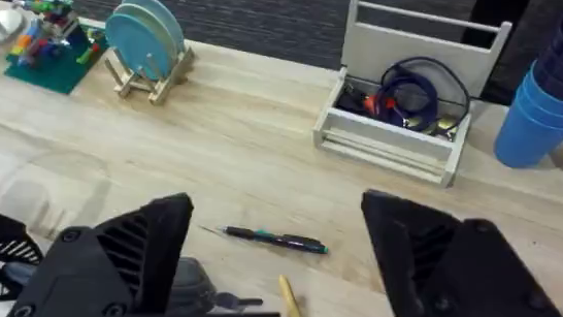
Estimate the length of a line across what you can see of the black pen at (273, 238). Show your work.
Physical size ≈ 13.5 cm
Edge pixels: (223, 229), (327, 248)
Size in the image = sqrt((327 - 223)^2 + (248 - 229)^2) = 106 px
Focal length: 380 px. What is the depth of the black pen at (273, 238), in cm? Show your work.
Distance from the camera = focal length * physical size / size in the image = 380 * 13.5 / 106 = 48.4 cm
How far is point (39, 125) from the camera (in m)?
0.631
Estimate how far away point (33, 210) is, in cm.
54.9
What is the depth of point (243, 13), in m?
2.076
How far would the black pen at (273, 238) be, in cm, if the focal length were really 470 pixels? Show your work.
Distance from the camera = focal length * physical size / size in the image = 470 * 13.5 / 106 = 59.9 cm
